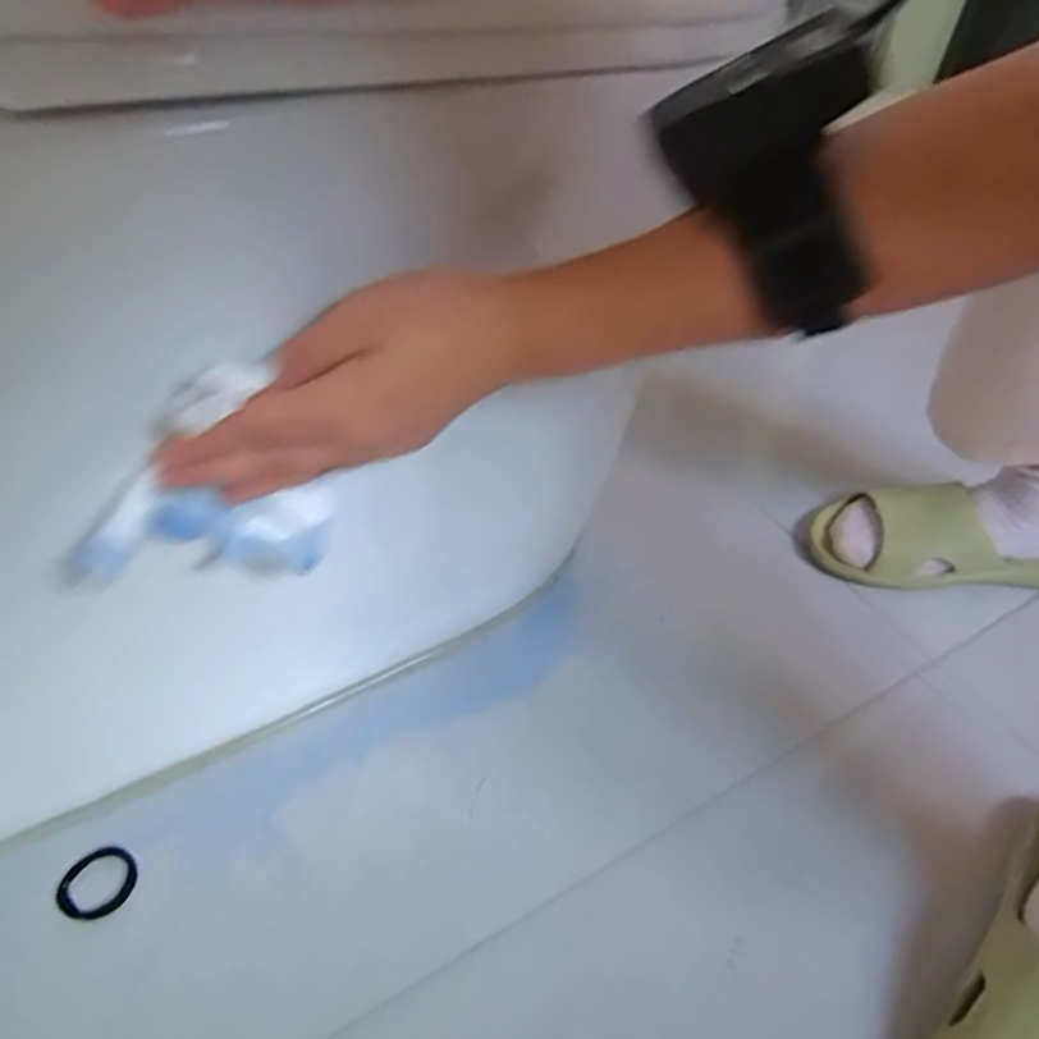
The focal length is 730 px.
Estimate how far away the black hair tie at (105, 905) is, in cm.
41.5
